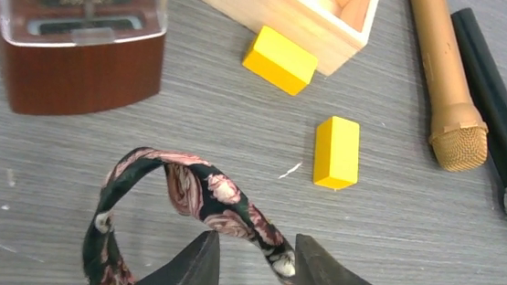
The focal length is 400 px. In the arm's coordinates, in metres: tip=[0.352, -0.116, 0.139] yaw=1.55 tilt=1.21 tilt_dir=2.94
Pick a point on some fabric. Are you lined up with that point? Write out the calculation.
Fabric: at (209, 191)
Going straight down, the gripper lands at: (252, 243)
Error right in the image: about -0.015 m
Error up in the image: about 0.021 m
Image right, in the arm's axes = (cos(yaw), sin(yaw)) = (cos(1.55), sin(1.55)) = (0.021, 1.000)
Image up, in the arm's axes = (-sin(yaw), cos(yaw)) = (-1.000, 0.021)
Move = error right * image right + error up * image up = -0.015 * (0.021, 1.000) + 0.021 * (-1.000, 0.021) = (-0.021, -0.015) m
Goal = tip + move = (0.352, -0.116) + (-0.021, -0.015) = (0.331, -0.131) m
Length of the move = sqrt((-0.021)^2 + (-0.015)^2) = 0.026 m
Lined up (within 0.02 m)? 0.026 >= 0.02, so no
